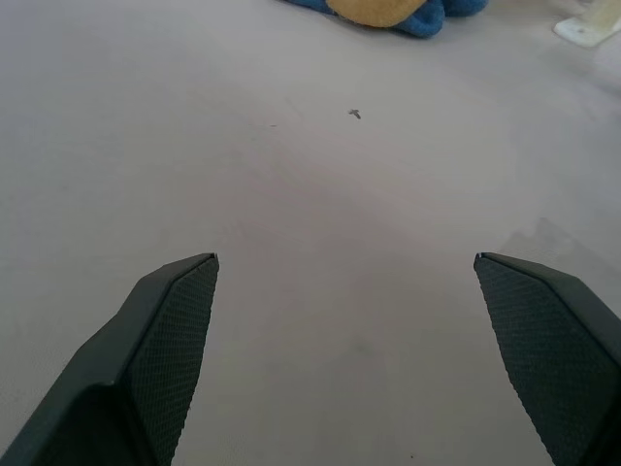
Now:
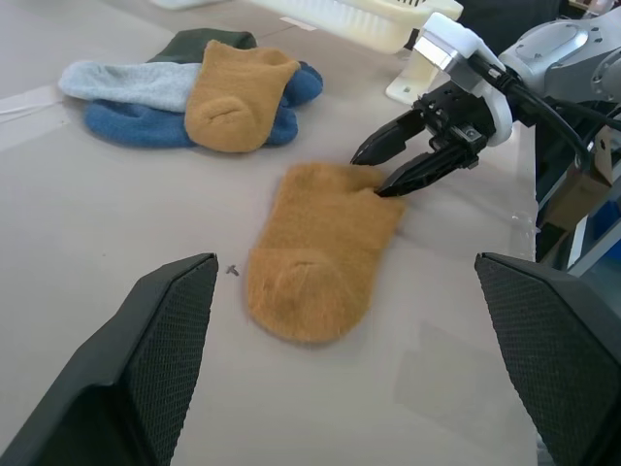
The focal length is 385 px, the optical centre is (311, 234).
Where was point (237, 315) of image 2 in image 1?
[351, 144]
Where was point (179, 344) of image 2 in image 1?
on the gripper
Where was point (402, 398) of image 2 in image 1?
hidden
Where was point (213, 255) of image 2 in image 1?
on the gripper
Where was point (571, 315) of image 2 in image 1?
on the gripper
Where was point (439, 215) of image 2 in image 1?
[588, 142]
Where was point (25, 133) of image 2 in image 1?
out of view
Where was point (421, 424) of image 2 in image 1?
hidden
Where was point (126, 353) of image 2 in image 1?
on the gripper
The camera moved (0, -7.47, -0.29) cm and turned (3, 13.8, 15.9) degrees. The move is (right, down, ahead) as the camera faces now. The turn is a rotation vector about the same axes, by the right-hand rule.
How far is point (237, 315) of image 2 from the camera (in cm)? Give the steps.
Same point in image 1: (351, 144)
Lens distortion: small
Corrected for the turn = (351, 144) rotated by (-3, -13.8, -15.9) degrees = (235, 169)
Shift in y = 169 − 315 = -146 px
Pixels from centre = 169 − 234 = -65 px
Depth = (focal length × move down − pixels from centre × move ahead) / shift = (385 × (-7.47) − (-65) × (-0.29)) / (-146) = (-2875.95 − 18.85) / (-146) = -2894.8 / (-146) = 19.8 cm
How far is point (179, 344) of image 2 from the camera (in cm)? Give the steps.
Same point in image 1: it moves with the camera, so can't triangulate
Depth ≈ 7.7 cm
